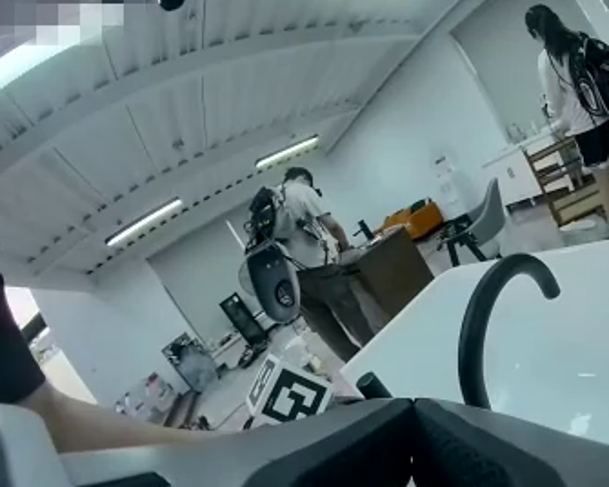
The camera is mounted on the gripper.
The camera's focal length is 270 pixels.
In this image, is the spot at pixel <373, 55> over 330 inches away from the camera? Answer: no
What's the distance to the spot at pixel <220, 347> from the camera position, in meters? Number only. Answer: 5.411
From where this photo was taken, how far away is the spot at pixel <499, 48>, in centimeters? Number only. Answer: 245.1
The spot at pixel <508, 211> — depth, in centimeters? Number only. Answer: 294.7
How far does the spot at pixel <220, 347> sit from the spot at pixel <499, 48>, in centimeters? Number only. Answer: 663.0
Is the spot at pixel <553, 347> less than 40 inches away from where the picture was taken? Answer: yes
